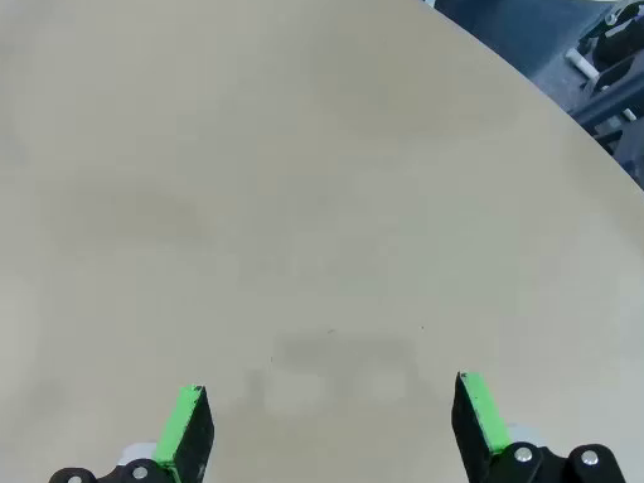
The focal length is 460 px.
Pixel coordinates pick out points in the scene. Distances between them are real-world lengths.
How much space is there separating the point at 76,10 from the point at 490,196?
354mm

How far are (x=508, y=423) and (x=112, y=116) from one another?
35.0 cm

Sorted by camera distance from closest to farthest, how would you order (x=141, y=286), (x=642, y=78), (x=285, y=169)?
(x=141, y=286) → (x=285, y=169) → (x=642, y=78)

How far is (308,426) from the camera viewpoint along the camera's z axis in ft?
0.878

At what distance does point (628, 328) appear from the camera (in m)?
0.318

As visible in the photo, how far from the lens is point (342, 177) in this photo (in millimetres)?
301

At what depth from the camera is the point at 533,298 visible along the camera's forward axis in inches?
12.09

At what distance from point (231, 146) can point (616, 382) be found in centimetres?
35.1

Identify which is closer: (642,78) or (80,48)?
(80,48)

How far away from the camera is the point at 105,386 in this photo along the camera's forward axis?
25.3cm

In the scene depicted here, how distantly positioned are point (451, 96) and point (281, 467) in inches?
11.30

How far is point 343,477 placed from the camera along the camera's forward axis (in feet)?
0.868

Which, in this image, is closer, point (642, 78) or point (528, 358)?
point (528, 358)

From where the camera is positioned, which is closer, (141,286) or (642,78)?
(141,286)

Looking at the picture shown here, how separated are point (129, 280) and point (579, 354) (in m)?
0.327

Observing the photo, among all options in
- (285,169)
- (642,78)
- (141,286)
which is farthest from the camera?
(642,78)

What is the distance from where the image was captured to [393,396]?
0.916 feet

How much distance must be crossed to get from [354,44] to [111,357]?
0.913 ft

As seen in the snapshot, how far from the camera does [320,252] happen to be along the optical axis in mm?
289

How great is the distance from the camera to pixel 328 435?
268 millimetres

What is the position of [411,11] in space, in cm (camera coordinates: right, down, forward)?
(7.5, -18.7, 33.7)

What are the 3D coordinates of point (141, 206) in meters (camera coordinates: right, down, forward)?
(-0.116, -0.023, 0.277)

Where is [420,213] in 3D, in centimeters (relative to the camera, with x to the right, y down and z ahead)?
(6.7, -1.9, 30.5)
